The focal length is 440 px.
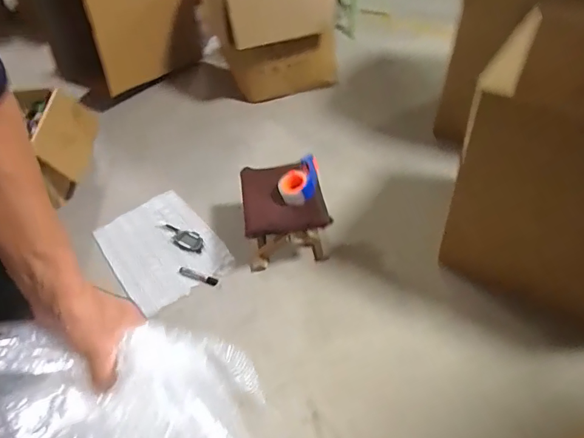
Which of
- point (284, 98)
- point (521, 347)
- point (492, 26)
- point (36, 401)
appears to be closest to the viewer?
point (36, 401)

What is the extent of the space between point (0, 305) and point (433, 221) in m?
1.36

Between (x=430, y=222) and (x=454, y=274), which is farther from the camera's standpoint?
(x=430, y=222)

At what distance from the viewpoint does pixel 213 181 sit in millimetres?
2130

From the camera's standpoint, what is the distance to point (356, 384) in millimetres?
1258

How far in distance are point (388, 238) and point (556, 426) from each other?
0.74m

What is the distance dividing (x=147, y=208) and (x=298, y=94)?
94.3cm

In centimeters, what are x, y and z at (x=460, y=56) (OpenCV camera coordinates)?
(59.9, -57.8, 157.5)

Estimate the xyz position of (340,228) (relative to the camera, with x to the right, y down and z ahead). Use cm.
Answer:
(17.5, 3.4, 158.5)

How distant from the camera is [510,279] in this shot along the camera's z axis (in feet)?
3.63

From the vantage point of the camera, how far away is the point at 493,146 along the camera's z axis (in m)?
0.93

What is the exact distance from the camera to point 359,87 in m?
2.14

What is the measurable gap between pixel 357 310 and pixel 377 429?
33.0 centimetres

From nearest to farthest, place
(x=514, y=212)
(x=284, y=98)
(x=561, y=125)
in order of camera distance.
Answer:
(x=561, y=125), (x=514, y=212), (x=284, y=98)

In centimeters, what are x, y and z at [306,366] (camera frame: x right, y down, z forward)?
(4.4, 43.5, 130.7)

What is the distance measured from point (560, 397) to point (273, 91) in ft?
5.38

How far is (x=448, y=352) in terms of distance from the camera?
48.49 inches

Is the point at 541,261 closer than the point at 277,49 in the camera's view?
Yes

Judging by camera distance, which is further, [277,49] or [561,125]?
[277,49]

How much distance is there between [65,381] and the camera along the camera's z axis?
1.491 ft

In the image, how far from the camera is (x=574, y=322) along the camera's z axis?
1.11 m

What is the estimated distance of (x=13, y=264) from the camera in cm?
42.3

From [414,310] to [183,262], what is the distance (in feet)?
2.45
